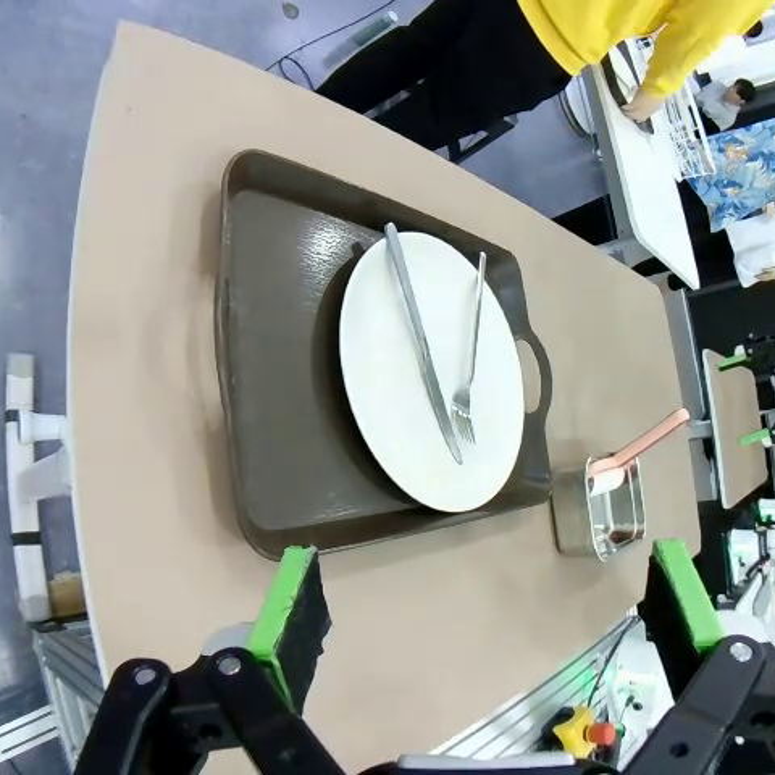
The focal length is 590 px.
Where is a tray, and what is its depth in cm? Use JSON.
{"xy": [310, 485], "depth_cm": 40.8}
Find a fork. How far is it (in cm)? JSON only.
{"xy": [462, 399], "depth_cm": 55.5}
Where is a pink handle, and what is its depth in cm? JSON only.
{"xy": [680, 415], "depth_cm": 67.8}
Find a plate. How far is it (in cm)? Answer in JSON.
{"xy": [386, 391], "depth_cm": 46.8}
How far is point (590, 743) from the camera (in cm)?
82.0
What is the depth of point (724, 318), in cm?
412.2
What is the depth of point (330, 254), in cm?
46.1
